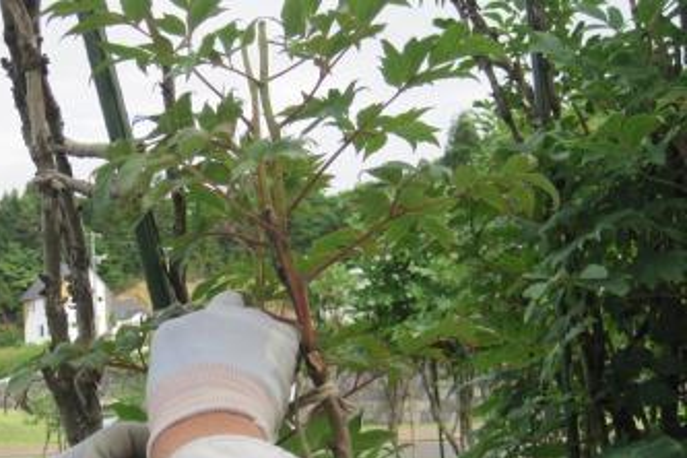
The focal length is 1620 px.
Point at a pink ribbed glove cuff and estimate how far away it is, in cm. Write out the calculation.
Position in the image: (211, 399)
Endpoints: (149, 399), (281, 403)
Apparent size = sqrt((281 - 149)^2 + (403 - 399)^2) = 132 px
Actual size ≈ 9.0 cm
Distance = focal length * actual size / apparent size = 1620 * 9.0 / 132 = 110.5 cm
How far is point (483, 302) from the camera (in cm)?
121.6
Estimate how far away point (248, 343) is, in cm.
110.4
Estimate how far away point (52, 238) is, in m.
1.152
